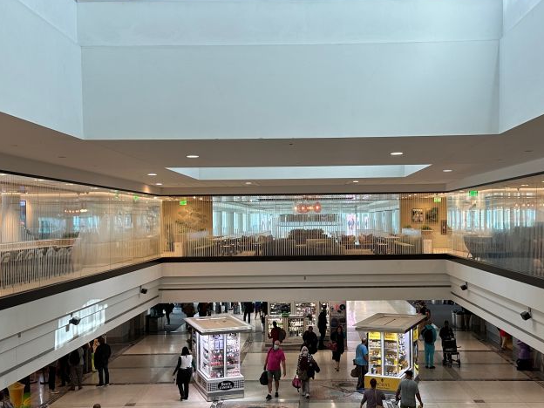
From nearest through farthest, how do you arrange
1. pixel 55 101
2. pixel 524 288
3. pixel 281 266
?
pixel 55 101
pixel 524 288
pixel 281 266

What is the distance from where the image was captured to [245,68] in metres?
8.59

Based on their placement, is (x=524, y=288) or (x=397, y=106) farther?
(x=524, y=288)

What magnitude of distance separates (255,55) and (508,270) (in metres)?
9.50

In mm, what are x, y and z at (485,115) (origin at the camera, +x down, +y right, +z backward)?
(-1221, 2964, -8477)

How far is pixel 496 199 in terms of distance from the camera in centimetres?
1693

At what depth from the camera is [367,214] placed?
23100 mm

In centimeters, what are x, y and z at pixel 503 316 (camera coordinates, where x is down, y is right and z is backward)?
(292, 599, -1546)

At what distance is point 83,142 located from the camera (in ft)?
29.6

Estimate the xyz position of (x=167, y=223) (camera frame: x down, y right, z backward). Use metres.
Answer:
(0.77, -3.94, -23.51)

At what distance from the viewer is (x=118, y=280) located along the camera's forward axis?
1756 centimetres

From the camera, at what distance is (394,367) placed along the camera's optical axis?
1719 centimetres

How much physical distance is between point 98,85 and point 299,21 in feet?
9.56

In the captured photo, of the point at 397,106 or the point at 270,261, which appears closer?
the point at 397,106

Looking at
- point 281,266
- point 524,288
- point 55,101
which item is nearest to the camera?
point 55,101

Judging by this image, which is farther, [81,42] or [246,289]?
[246,289]

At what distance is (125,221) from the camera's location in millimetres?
19384

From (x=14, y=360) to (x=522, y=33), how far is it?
983 cm

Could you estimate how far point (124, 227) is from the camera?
63.1 feet

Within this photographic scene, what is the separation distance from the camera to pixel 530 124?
7.79 m

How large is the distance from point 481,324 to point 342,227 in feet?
28.7

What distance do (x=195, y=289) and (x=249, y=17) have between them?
1542 cm

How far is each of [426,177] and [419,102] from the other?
10562 mm
